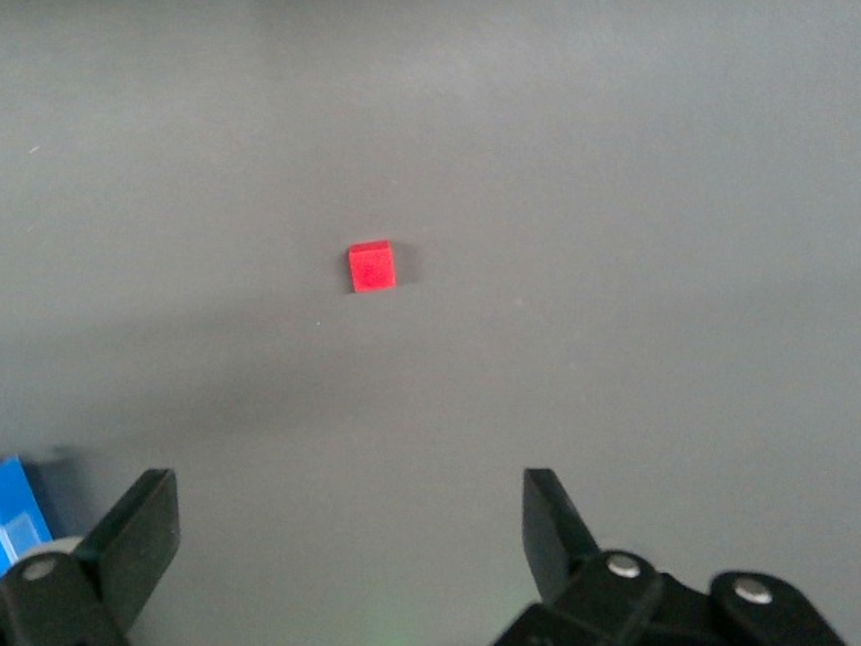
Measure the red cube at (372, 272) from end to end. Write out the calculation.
Actual span ≈ 4.4 cm
Edges: (368, 242), (375, 290)
Span in pixels = √((375 − 368)² + (290 − 242)²) = 49 px
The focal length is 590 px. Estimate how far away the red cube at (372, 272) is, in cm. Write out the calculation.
Depth = focal length × actual span / span in pixels = 590 × 4.4 / 49 = 53.0 cm
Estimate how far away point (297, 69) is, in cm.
50.1
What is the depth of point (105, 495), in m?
0.595
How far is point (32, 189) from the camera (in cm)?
51.9
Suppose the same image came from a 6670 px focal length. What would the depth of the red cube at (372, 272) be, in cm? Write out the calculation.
Depth = focal length × actual span / span in pixels = 6670 × 4.4 / 49 = 598.9 cm
